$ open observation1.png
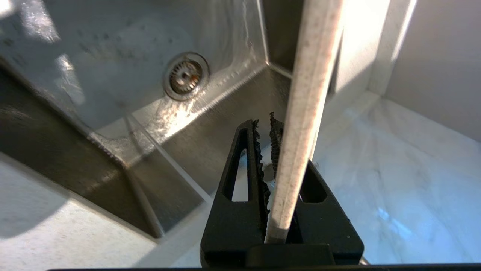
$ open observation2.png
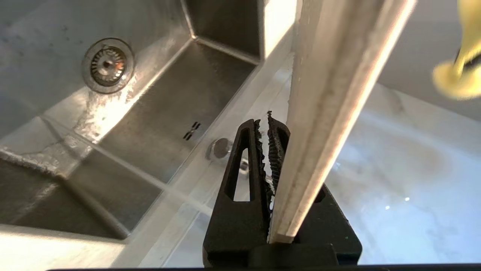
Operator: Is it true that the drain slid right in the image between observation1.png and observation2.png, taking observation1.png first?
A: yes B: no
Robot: B
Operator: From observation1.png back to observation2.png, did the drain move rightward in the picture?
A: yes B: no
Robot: B
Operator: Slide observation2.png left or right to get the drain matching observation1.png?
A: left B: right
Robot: B
